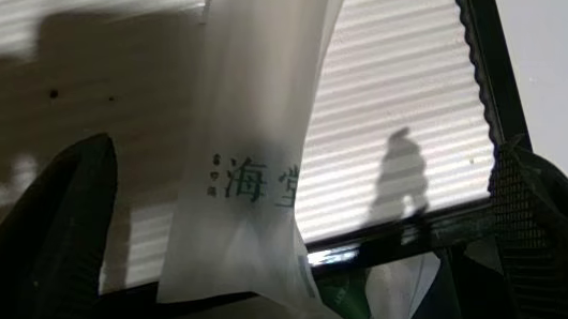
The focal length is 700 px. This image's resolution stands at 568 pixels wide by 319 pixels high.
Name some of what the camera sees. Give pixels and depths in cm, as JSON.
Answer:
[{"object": "lid", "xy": [395, 38], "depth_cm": 18.8}]

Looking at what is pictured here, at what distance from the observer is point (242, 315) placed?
0.639ft

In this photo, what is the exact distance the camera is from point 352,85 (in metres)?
0.18

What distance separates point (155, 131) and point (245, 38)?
0.03 meters

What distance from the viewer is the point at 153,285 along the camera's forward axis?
0.17 meters

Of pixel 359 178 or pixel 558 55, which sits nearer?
pixel 359 178

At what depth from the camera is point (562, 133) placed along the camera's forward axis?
0.40m

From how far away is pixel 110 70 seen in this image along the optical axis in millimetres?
168

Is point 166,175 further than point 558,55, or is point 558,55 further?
point 558,55

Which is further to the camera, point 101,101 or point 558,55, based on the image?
point 558,55

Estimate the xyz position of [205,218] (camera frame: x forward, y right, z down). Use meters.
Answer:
(0.150, -0.018, 0.013)

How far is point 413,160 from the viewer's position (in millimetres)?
184

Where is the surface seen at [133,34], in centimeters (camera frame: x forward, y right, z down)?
(17.0, -3.7, -3.0)

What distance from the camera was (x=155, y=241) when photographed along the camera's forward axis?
16.9 centimetres

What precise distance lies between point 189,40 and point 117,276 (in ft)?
0.20

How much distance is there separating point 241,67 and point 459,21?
0.07 m

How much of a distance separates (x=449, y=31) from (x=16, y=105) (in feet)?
0.37

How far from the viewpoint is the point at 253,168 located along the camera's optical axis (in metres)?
0.15
